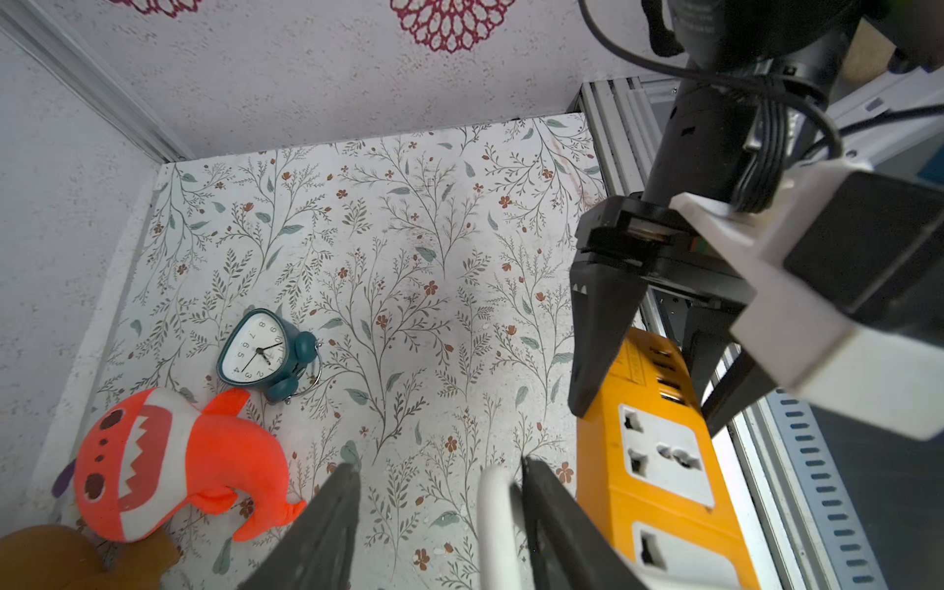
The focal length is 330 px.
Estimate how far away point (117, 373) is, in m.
0.441
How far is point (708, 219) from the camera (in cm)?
12.3
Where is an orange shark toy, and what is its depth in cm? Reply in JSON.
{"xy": [165, 456], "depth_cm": 31.0}
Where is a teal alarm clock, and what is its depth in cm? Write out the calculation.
Pixel: (267, 355)
Edges: (229, 336), (300, 375)
Span in pixels = sqrt((300 - 229)^2 + (375 - 336)^2) = 81 px
True span: about 9.3 cm
Depth = focal length * true span / span in pixels = 330 * 9.3 / 81 = 37.9 cm
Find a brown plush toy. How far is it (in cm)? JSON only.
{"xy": [73, 566], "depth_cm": 31.2}
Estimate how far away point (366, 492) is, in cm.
35.9
